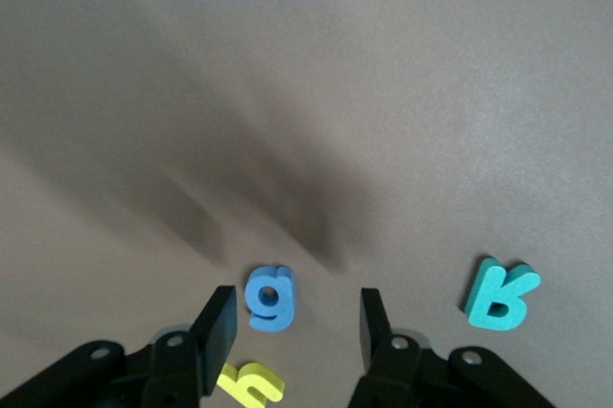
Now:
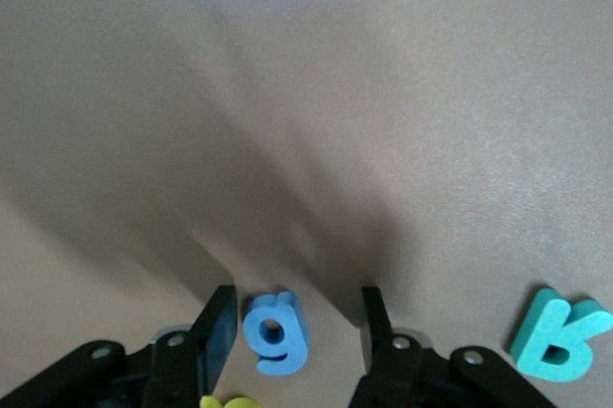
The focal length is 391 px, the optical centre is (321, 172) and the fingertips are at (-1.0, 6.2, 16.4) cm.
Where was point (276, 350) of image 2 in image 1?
[270, 311]
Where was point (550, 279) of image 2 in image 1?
[490, 250]
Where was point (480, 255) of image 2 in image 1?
[434, 234]
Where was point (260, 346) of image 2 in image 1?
[256, 306]
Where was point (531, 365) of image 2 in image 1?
[479, 318]
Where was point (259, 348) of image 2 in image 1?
[255, 308]
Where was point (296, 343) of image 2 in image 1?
[286, 307]
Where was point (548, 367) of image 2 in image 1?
[493, 319]
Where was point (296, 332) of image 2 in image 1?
[289, 297]
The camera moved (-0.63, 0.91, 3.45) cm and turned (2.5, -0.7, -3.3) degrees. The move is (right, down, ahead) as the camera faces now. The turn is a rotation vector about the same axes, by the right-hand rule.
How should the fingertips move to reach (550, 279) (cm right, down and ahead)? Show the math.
Same point in image 1: (490, 250)
Lens distortion: small
With the camera's turn undone = (490, 250) rotated by (-2.5, 0.7, 3.3) degrees = (492, 278)
Disparity in x = 492 − 550 = -58 px
Pixels from centre = 492 − 321 = 171 px
Depth = (focal length × move right − pixels from centre × move ahead) ÷ disparity = (391 × (-0.63) − 171 × 3.45) ÷ (-58) = (-246.33 − 589.95) ÷ (-58) = -836.28 ÷ (-58) = 14.4 cm
Right of the camera = (x − centre x) × depth ÷ focal length = (550 − 321) × 14.4 ÷ 391 = 8.4 cm
Down from the camera = (y − centre y) × depth ÷ focal length = (279 − 172) × 14.4 ÷ 391 = 3.9 cm
From the fingertips = (right, down, depth) − fingertips = (8.4, 3.9, 14.4) − (-1.0, 6.2, 16.4) = (9.4, -2.3, -2.0) cm
Between the fingers? no
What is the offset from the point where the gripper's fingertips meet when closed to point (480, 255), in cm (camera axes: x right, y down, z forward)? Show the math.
Same point in image 1: (434, 234)
Lens distortion: small
With the camera's turn undone = (434, 234) rotated by (-2.5, 0.7, 3.3) degrees = (436, 259)
Disparity in x = 436 − 480 = -44 px
Pixels from centre = 436 − 321 = 115 px
Depth = (focal length × move right − pixels from centre × move ahead) ÷ disparity = (391 × (-0.63) − 115 × 3.45) ÷ (-44) = (-246.33 − 396.75) ÷ (-44) = -643.08 ÷ (-44) = 14.6 cm
Right of the camera = (x − centre x) × depth ÷ focal length = (480 − 321) × 14.6 ÷ 391 = 5.9 cm
Down from the camera = (y − centre y) × depth ÷ focal length = (255 − 172) × 14.6 ÷ 391 = 3.1 cm
From the fingertips = (right, down, depth) − fingertips = (5.9, 3.1, 14.6) − (-1.0, 6.2, 16.4) = (6.9, -3.1, -1.8) cm
Between the fingers? no
